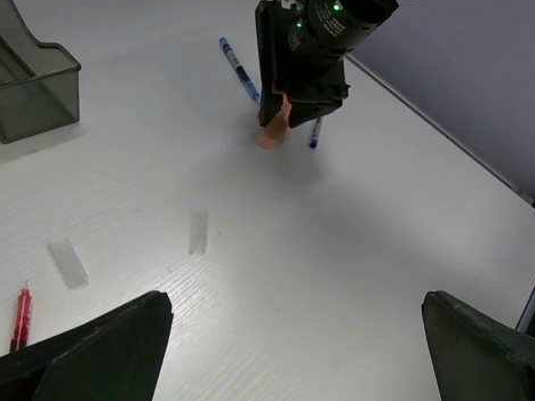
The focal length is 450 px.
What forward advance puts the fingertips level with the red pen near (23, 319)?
~0.078 m
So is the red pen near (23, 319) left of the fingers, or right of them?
left
